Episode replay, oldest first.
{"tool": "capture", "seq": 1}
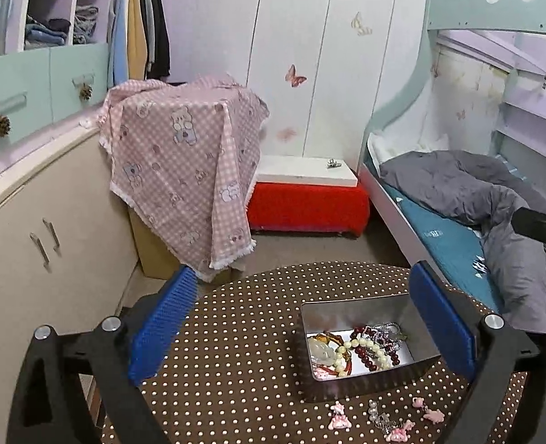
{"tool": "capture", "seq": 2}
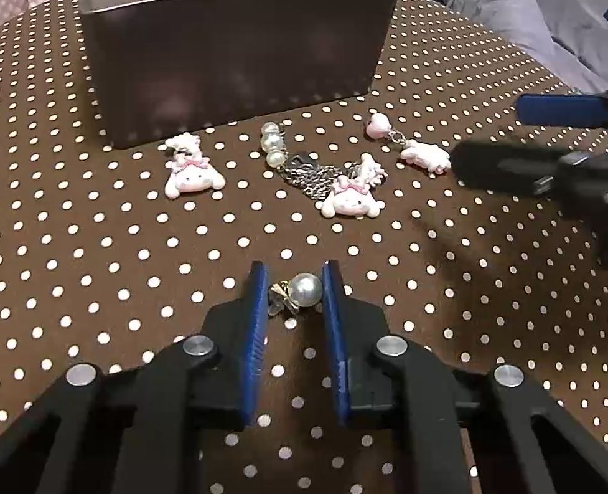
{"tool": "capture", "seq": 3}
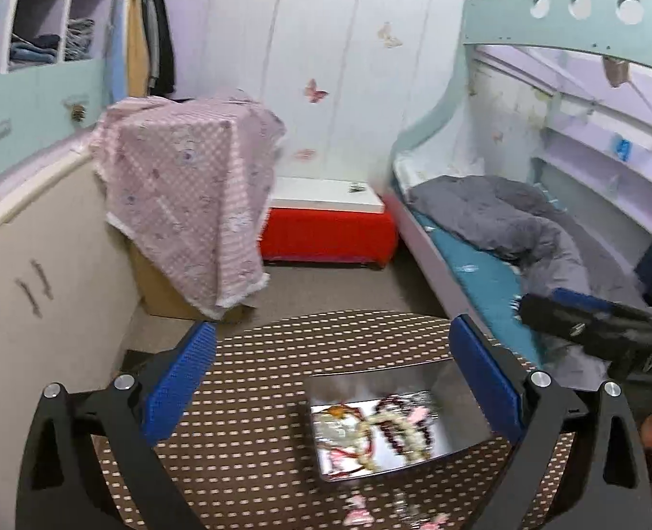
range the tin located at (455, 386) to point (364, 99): 1507 millimeters
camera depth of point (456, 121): 1487 millimeters
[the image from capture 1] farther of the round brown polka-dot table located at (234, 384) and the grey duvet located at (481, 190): The grey duvet
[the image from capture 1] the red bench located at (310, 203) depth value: 1493 millimeters
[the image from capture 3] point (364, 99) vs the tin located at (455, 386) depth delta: 1134 millimeters
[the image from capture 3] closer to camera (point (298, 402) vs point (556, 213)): Point (298, 402)
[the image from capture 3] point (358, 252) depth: 1539 millimeters
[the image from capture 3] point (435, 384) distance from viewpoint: 280 millimeters
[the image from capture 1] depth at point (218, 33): 1271 millimeters
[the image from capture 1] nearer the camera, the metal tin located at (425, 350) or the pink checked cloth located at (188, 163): The metal tin
